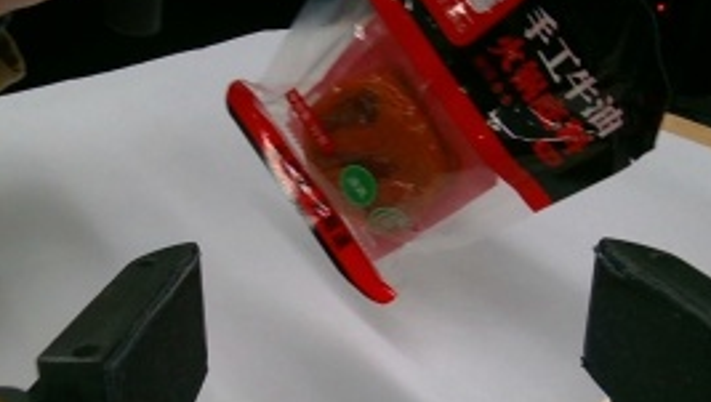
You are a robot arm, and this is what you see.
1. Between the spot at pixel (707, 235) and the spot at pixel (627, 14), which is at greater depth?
spot at pixel (707, 235)
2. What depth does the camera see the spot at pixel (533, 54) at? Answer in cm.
17.9
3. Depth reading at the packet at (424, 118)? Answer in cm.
20.1
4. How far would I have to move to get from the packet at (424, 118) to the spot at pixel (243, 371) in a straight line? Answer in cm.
14.2
